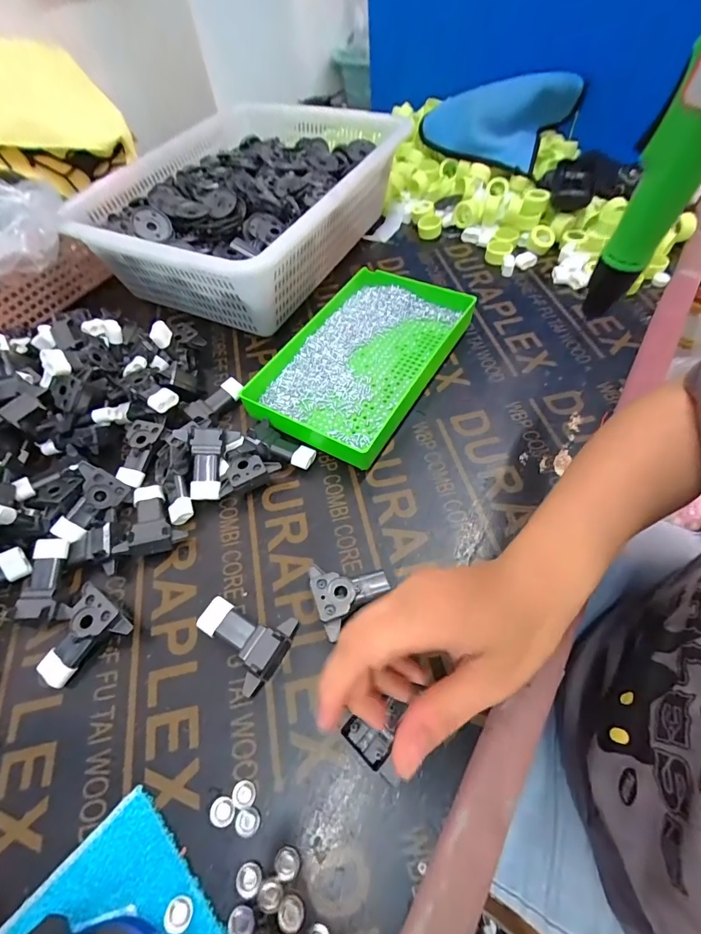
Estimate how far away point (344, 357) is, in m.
0.425
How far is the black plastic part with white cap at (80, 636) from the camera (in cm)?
31.0
